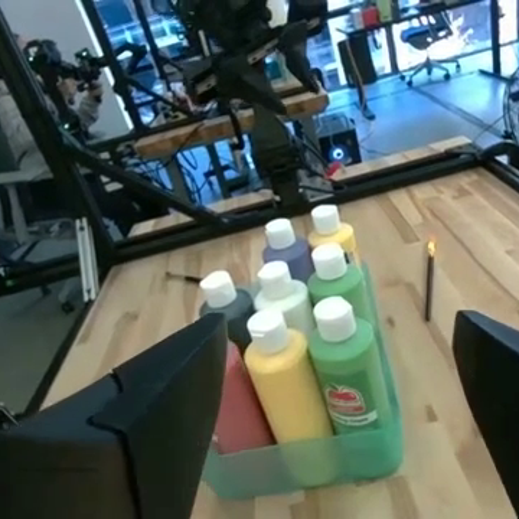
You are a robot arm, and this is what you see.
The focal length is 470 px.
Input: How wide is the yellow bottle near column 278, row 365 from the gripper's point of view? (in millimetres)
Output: roughly 45 millimetres
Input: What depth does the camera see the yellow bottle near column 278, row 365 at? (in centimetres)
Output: Its depth is about 33.7 centimetres.
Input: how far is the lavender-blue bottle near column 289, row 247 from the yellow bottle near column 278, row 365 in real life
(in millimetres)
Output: About 164 millimetres apart.
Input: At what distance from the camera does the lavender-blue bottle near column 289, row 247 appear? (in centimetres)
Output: Depth: 47.6 centimetres.
